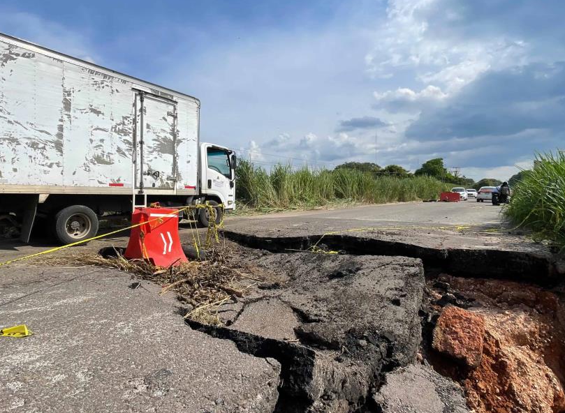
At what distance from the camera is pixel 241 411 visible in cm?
164

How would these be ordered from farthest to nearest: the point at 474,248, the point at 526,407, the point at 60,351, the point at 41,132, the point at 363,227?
the point at 363,227 > the point at 41,132 > the point at 474,248 > the point at 526,407 > the point at 60,351

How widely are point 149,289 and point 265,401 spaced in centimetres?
195

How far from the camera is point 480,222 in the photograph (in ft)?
27.6

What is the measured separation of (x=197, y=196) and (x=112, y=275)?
16.3 ft

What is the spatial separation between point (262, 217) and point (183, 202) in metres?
3.67

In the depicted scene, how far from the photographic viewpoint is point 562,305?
363 cm

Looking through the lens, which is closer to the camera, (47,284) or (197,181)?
(47,284)

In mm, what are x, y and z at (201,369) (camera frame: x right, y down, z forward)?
(-426, 847, 1904)

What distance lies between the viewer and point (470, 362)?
269cm

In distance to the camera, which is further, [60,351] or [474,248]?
[474,248]

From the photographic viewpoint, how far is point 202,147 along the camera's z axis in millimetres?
8591

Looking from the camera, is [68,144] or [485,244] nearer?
[485,244]

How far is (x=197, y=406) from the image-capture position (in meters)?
1.60

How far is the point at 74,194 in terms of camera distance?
239 inches

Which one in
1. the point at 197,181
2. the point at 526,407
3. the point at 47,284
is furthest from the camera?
the point at 197,181

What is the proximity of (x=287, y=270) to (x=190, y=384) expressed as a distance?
2583 mm

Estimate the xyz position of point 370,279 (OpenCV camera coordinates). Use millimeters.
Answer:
(811, 686, 3573)

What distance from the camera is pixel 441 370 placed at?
2712 mm

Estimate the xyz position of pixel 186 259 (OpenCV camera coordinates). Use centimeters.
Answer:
(-119, 65, 446)

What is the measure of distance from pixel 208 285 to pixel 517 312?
9.31 ft

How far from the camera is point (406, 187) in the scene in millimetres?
28370

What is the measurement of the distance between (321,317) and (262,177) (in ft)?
43.2
